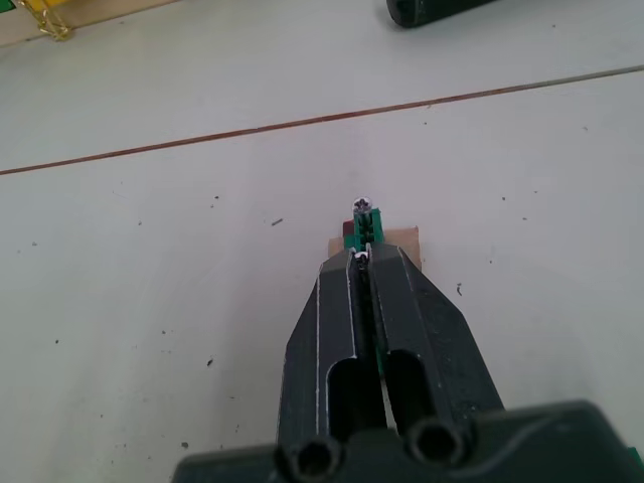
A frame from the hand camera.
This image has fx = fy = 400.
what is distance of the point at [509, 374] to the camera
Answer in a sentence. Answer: The camera is separated from the point at [509, 374] by 10.3 centimetres.
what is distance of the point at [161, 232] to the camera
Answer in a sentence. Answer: The camera is separated from the point at [161, 232] by 15.2 centimetres.
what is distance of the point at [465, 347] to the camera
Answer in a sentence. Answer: The camera is separated from the point at [465, 347] by 6.2 centimetres.
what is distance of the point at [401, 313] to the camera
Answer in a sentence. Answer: The camera is separated from the point at [401, 313] by 6.7 centimetres.
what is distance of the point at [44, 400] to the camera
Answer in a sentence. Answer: The camera is separated from the point at [44, 400] by 11.5 centimetres.
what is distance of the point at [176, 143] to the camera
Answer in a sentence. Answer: The camera is separated from the point at [176, 143] by 18.9 centimetres.
